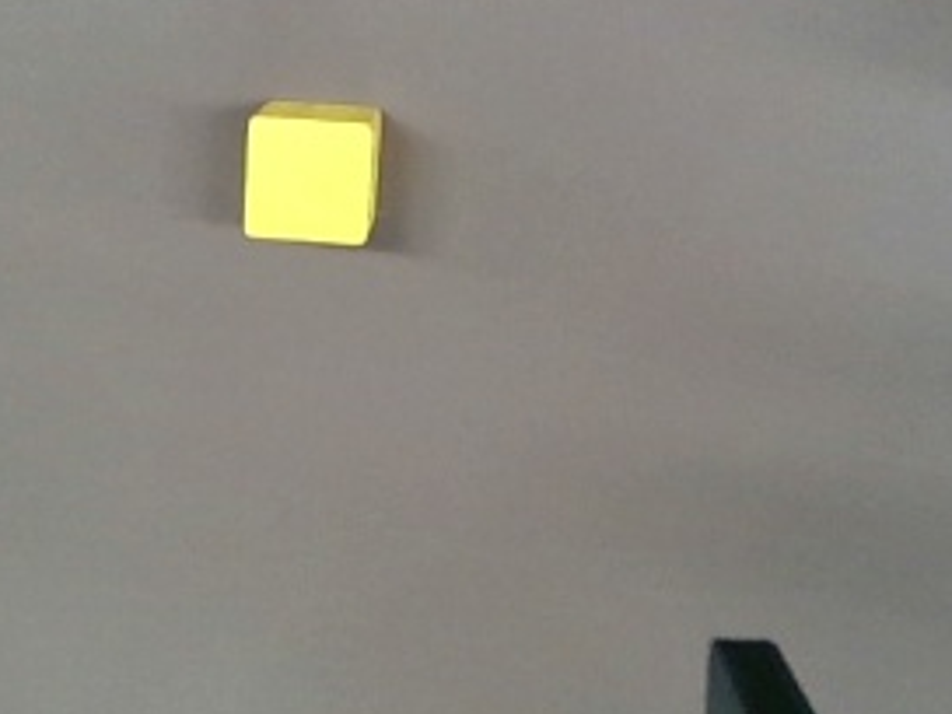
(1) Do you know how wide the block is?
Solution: 2.1 in
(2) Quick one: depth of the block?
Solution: 21.1 in
